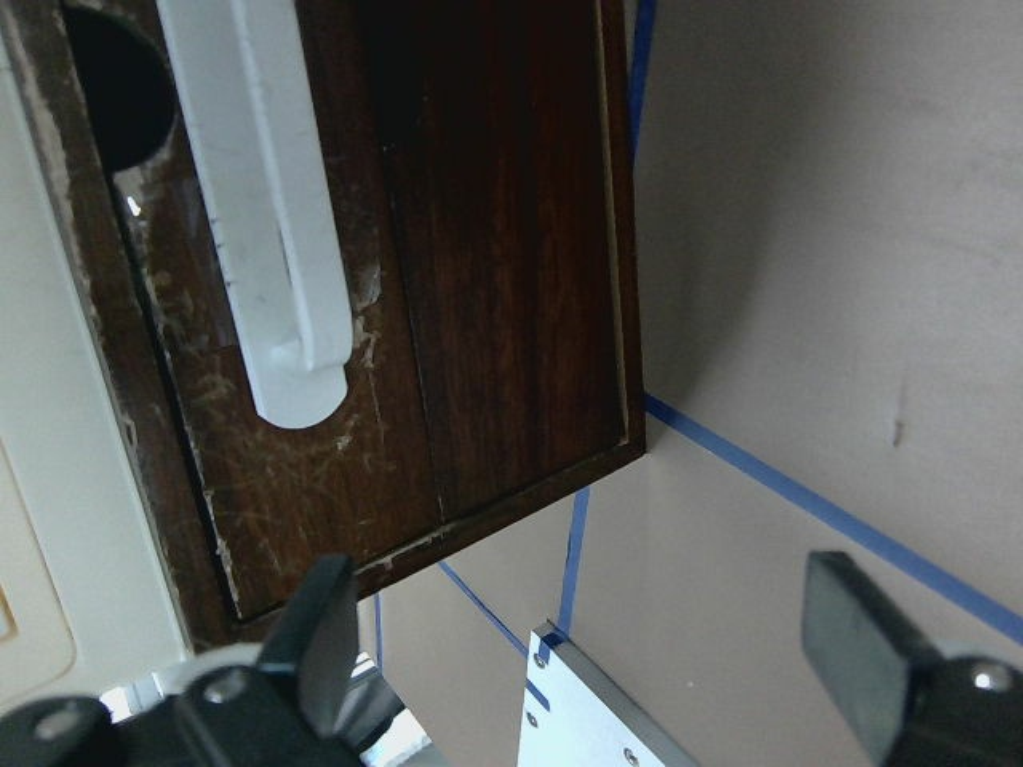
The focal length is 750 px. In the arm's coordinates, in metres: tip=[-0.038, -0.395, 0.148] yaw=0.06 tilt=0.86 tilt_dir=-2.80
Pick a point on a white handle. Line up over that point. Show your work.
White handle: at (235, 48)
Going straight down, the gripper lands at: (899, 370)
Offset right in the image: about -0.119 m
Offset up in the image: about 0.101 m
Image right, in the arm's axes = (cos(yaw), sin(yaw)) = (cos(0.06), sin(0.06)) = (0.998, 0.060)
Image up, in the arm's axes = (-sin(yaw), cos(yaw)) = (-0.060, 0.998)
Move = offset right * image right + offset up * image up = -0.119 * (0.998, 0.060) + 0.101 * (-0.060, 0.998) = (-0.125, 0.094) m
Goal = tip + move = (-0.038, -0.395) + (-0.125, 0.094) = (-0.163, -0.301) m
Distance to move = sqrt((-0.125)^2 + 0.094^2) = 0.156 m
Lined up before moving (within 0.02 m)? 0.156 >= 0.02, so no
